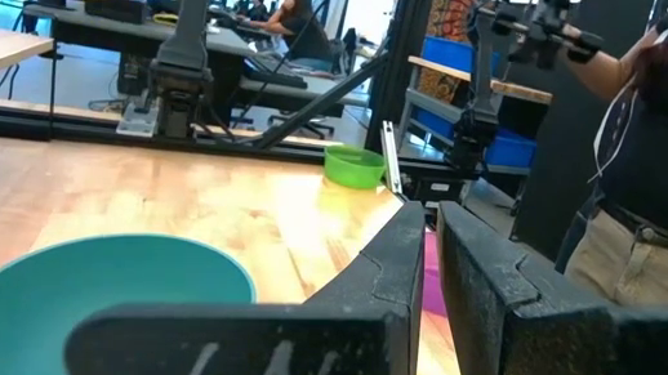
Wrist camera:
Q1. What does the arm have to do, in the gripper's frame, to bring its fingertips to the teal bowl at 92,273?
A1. Left 22.7 centimetres, down 12.6 centimetres, forward 15.0 centimetres

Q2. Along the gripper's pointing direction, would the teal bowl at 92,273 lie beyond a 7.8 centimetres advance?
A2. Yes

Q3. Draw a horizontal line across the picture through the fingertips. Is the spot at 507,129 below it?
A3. No

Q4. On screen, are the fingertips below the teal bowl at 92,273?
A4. No

